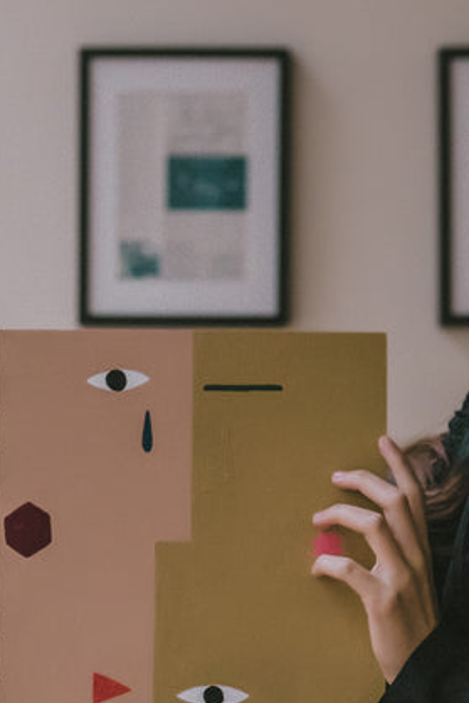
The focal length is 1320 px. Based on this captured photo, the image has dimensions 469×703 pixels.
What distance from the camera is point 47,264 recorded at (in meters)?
2.12

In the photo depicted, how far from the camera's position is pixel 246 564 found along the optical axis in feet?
2.60

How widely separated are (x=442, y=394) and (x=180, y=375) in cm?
138

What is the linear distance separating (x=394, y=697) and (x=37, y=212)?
1469 mm

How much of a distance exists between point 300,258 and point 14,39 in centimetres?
57

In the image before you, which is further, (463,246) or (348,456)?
(463,246)

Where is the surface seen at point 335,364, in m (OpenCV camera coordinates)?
(0.06, 0.01, 0.81)

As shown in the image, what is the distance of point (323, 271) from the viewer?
2.15 meters

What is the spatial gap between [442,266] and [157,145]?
0.49 m

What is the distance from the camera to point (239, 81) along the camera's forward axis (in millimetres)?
2146

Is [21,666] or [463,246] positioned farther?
[463,246]

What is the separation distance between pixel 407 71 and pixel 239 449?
150cm

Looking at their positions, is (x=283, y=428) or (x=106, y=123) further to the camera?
(x=106, y=123)

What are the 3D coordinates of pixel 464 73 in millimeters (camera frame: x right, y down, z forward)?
(358, -427, 2177)

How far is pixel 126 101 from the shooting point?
2.14 m

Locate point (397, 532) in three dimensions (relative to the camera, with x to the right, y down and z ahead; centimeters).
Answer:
(10, 11, 79)

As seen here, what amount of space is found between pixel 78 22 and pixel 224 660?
1.56m

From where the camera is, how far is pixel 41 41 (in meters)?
2.16

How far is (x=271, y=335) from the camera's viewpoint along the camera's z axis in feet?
2.61

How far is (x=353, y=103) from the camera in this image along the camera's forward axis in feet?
7.15

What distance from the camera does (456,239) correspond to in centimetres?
216
